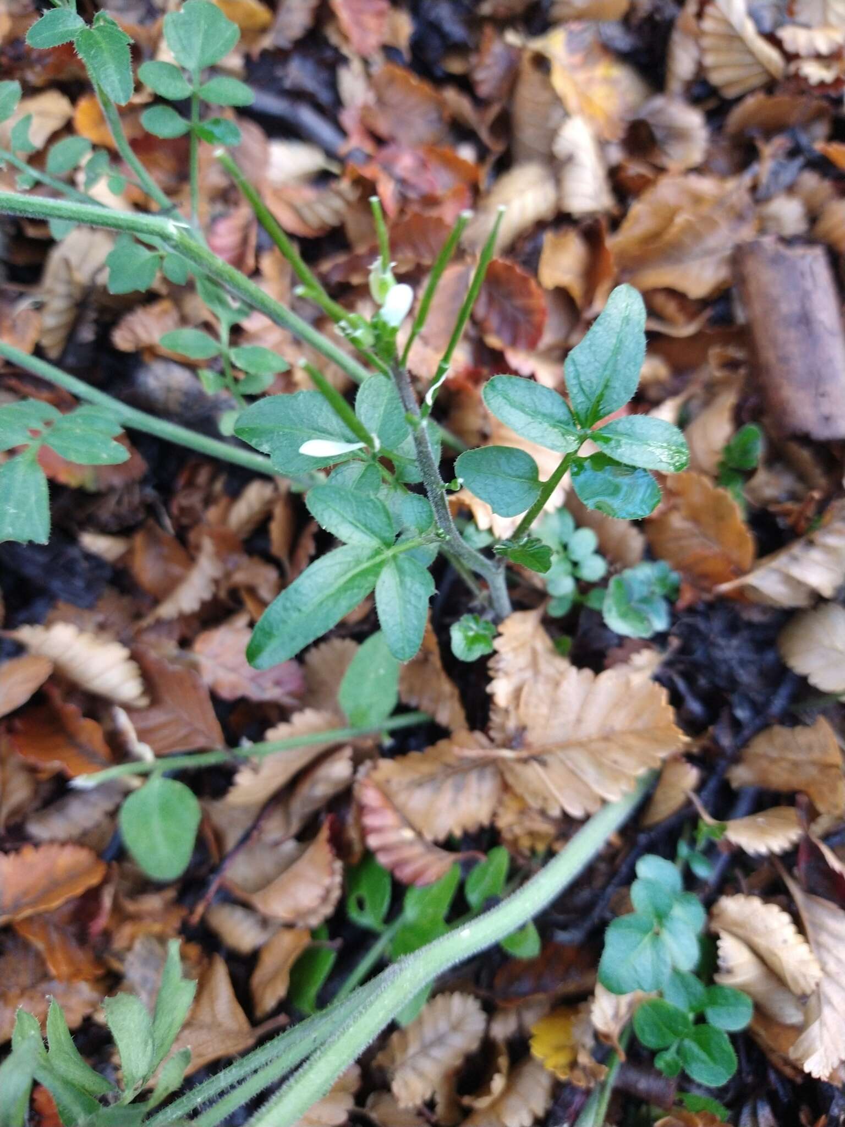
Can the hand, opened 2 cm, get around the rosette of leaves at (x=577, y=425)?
No

